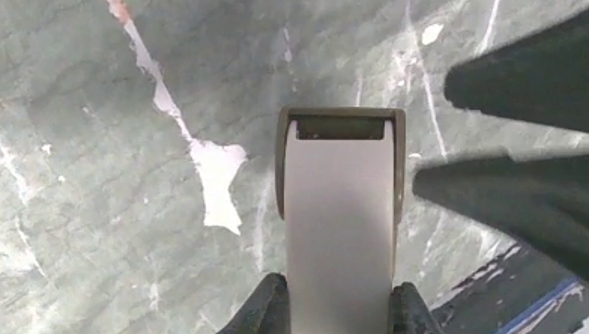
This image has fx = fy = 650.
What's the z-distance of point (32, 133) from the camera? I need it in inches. around 6.5 inches
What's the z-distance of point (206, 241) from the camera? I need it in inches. around 8.2 inches
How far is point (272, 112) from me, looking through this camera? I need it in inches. around 7.7 inches
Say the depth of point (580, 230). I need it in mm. around 147 millimeters
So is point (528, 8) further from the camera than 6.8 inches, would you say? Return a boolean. true
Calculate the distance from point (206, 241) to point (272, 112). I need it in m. around 0.047 meters
